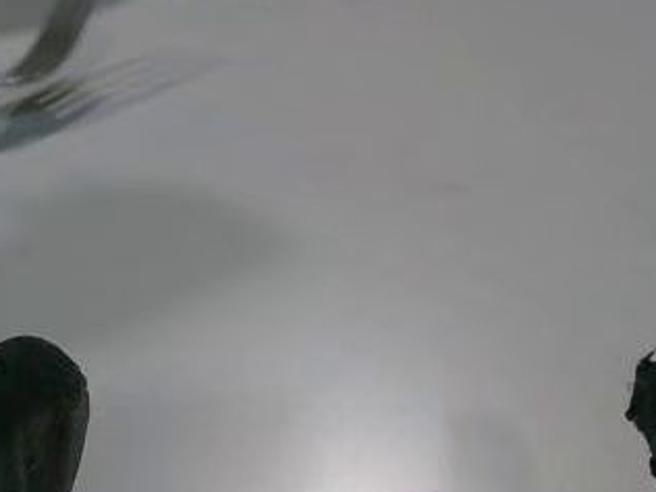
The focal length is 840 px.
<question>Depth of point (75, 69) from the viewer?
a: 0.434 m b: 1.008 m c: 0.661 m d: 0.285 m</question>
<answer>d</answer>
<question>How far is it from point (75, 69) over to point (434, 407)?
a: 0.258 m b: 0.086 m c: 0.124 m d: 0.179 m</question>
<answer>d</answer>
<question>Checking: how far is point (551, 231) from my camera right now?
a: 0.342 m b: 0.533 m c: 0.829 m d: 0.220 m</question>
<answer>d</answer>
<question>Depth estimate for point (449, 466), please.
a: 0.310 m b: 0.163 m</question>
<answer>b</answer>
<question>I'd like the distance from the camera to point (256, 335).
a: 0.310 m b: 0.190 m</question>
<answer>b</answer>
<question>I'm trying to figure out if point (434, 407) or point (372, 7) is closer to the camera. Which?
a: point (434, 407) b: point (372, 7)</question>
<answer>a</answer>
